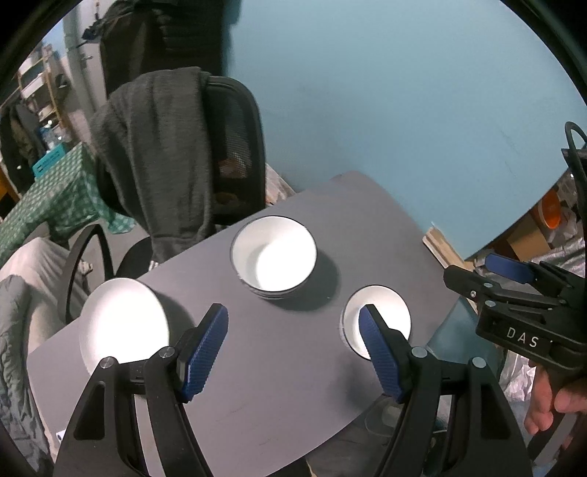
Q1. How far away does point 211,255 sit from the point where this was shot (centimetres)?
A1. about 32.9 cm

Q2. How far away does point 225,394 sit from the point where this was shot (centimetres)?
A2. about 23.7 cm

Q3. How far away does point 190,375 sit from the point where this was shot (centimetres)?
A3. about 6.6 cm

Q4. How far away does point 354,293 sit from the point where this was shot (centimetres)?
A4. about 29.8 cm

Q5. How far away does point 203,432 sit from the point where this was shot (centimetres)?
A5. about 20.4 cm

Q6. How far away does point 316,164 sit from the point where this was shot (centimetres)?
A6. about 63.7 cm

